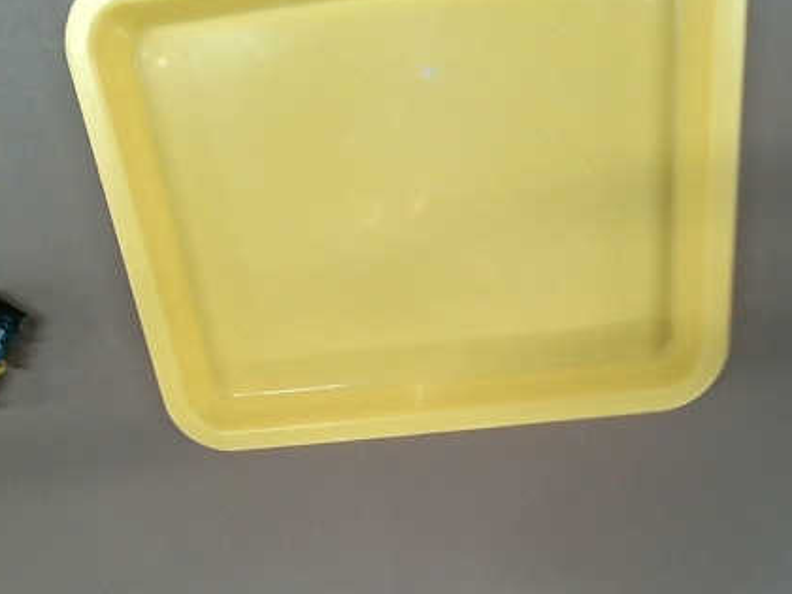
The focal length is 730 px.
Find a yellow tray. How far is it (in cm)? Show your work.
Pixel: (419, 168)
Opposite edges: (109, 208), (737, 152)
Size in the image = √((737 - 109)² + (208 - 152)²) = 630 px
True size ≈ 33.3 cm
Distance from the camera = focal length · true size / size in the image = 730 · 33.3 / 630 = 38.6 cm
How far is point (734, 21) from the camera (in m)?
0.347
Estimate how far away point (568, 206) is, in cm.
41.0
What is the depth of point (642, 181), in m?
0.403
